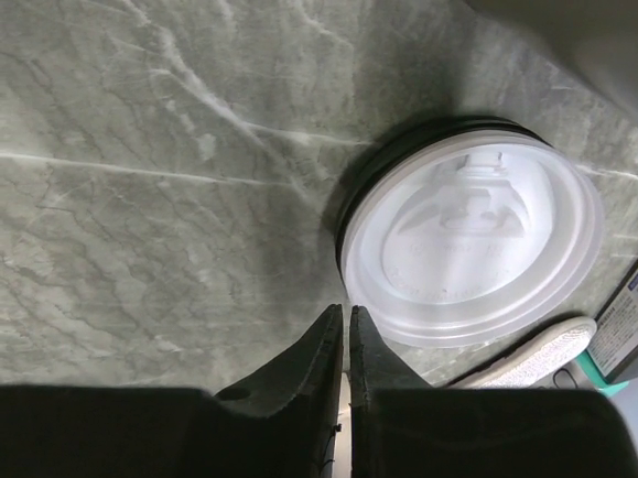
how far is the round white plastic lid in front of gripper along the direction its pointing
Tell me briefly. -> Something like 42 millimetres.
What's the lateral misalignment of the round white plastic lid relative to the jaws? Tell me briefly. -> That's 53 millimetres to the right.
